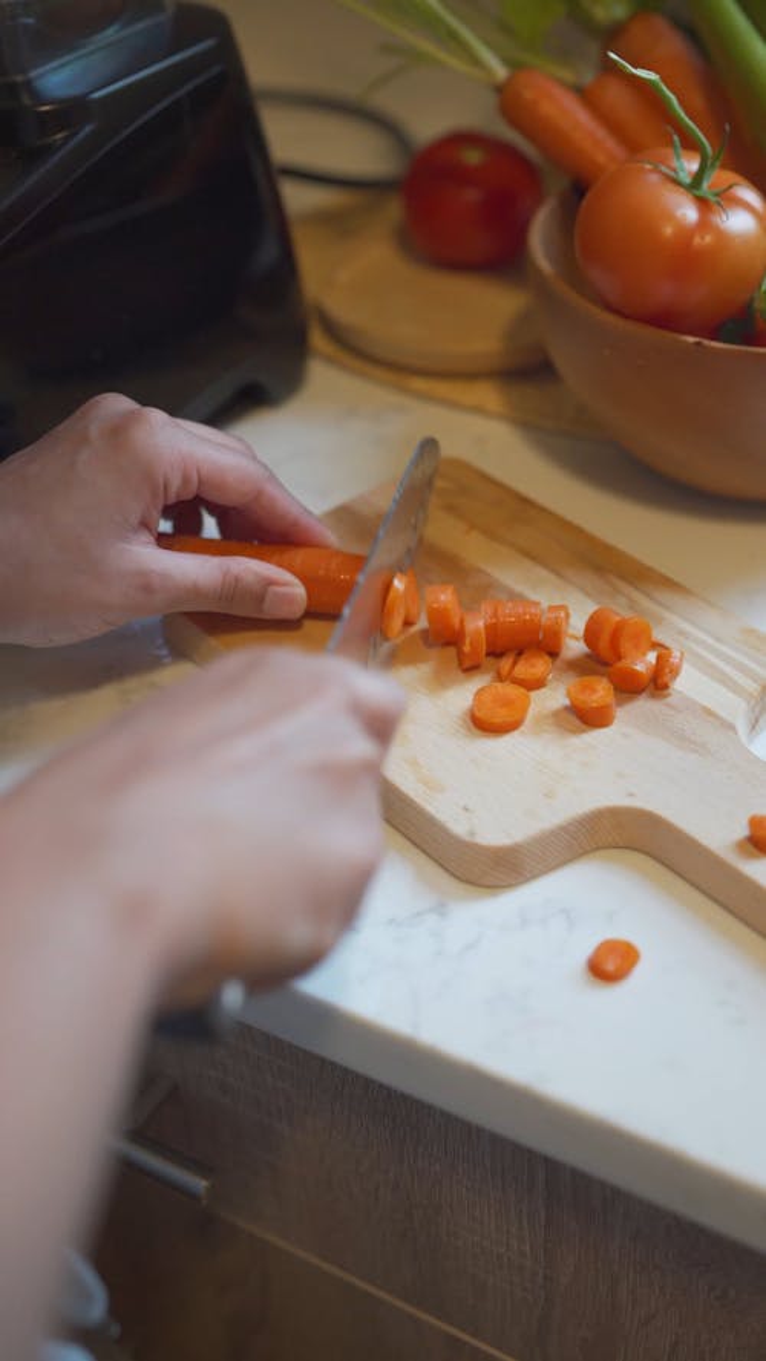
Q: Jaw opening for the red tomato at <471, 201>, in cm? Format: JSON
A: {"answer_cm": 7.6}
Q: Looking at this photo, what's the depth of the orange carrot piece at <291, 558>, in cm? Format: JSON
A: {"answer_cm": 93.3}
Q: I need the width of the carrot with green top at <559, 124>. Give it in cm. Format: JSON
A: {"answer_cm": 3.4}
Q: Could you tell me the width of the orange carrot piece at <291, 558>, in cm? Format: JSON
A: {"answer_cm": 3.1}
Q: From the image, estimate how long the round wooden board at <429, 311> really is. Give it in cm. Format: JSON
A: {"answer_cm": 12.3}
